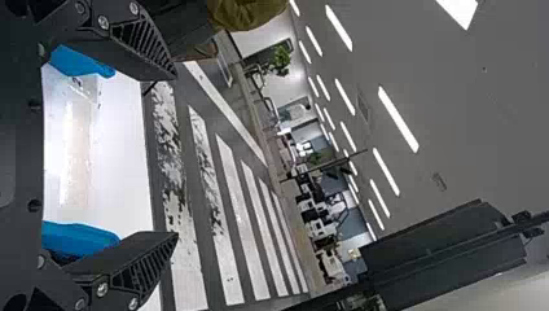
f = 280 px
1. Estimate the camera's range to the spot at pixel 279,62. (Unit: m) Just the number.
9.182
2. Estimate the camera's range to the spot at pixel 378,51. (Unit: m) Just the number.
4.388
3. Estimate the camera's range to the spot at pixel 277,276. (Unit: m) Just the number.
4.149
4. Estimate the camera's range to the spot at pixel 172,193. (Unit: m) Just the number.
2.250
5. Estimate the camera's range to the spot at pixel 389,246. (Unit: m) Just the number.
1.478
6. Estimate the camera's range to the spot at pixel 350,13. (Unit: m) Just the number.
4.911
